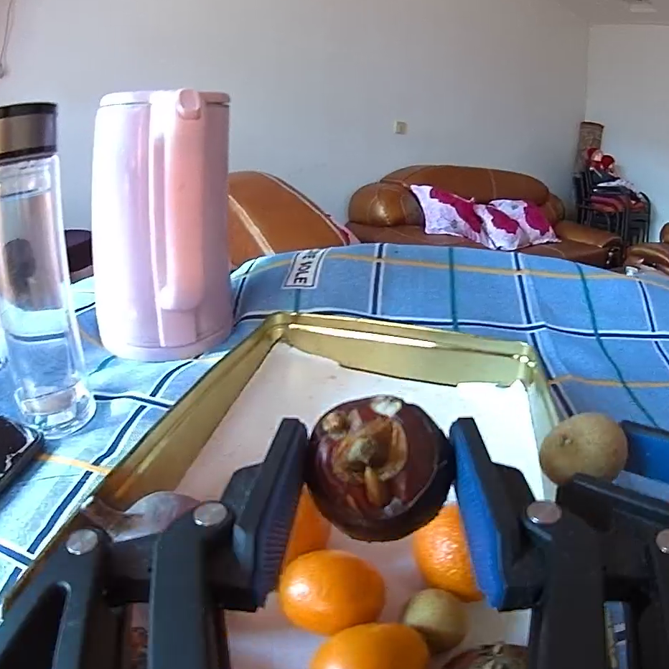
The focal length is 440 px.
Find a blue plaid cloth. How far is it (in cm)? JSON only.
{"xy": [655, 351], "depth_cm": 40.3}
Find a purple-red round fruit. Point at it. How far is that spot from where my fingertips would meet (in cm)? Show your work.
Where the fingertips would meet: pixel (376, 433), depth ≈ 13.1 cm
Purple-red round fruit: pixel (380, 468), depth ≈ 10.2 cm
Ahead = object depth - fingertip depth = 10.2 - 13.1 = -2.9 cm
Right of the fingertips ≈ 0.1 cm
Down from the fingertips ≈ 0.1 cm
Distance = sqrt(ahead^2 + right^2 + down^2) = sqrt((-2.9)^2 + 0.1^2 + 0.1^2) = 2.9 cm
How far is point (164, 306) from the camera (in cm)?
30.7
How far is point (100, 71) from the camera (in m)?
1.665
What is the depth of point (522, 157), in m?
3.645
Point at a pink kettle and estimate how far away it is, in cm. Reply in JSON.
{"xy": [160, 144], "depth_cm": 26.1}
